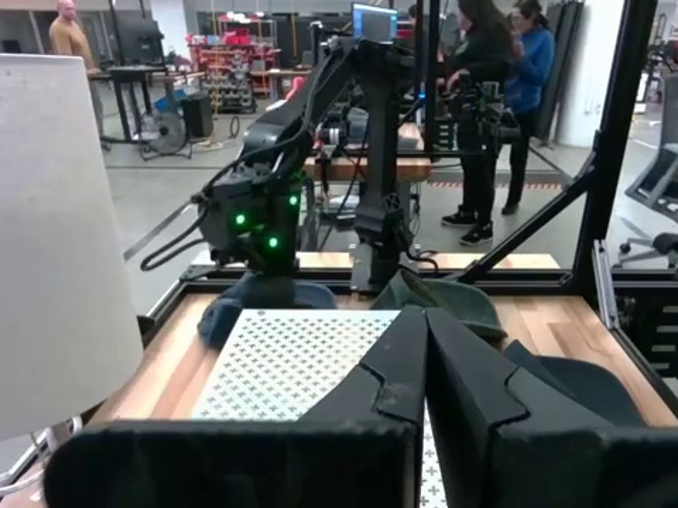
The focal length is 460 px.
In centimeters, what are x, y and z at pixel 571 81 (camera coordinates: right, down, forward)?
(279.3, -208.2, 523.9)

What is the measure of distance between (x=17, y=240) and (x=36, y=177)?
1.59 inches

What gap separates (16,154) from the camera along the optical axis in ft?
0.930

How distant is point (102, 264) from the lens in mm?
351

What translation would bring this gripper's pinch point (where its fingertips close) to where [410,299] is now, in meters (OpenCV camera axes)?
(0.093, 0.052, 0.605)

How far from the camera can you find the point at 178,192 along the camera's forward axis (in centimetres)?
439.3

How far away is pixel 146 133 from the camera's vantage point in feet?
19.250

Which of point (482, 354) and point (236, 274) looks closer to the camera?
point (482, 354)

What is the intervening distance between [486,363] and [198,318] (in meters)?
0.771

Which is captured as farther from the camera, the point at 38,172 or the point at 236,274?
the point at 236,274

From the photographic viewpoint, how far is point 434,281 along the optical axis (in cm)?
77.2

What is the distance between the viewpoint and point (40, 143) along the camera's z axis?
0.959 feet

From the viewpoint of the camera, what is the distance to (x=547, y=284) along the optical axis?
819 mm

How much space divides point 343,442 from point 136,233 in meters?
3.772

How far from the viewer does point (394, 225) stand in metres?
0.778

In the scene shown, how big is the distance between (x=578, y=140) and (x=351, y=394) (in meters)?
6.228

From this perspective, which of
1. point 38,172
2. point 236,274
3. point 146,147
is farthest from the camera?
point 146,147

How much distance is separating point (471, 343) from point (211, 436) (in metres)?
0.057

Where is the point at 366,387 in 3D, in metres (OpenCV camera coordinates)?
(0.004, 0.020, 0.067)

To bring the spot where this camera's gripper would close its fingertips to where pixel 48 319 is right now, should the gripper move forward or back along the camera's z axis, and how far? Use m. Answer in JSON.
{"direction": "forward", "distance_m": 0.214}

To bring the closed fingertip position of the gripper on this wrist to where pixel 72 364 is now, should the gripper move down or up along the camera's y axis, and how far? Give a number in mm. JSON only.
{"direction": "down", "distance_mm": 59}

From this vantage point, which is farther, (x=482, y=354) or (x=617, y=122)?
(x=617, y=122)

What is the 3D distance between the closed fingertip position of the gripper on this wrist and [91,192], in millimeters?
304

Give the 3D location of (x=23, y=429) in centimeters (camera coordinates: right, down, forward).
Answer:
(-21.5, 12.1, 33.2)

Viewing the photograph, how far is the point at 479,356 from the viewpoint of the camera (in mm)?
77

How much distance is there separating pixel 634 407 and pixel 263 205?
51.1cm

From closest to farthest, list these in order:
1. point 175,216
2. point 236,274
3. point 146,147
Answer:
point 236,274
point 175,216
point 146,147
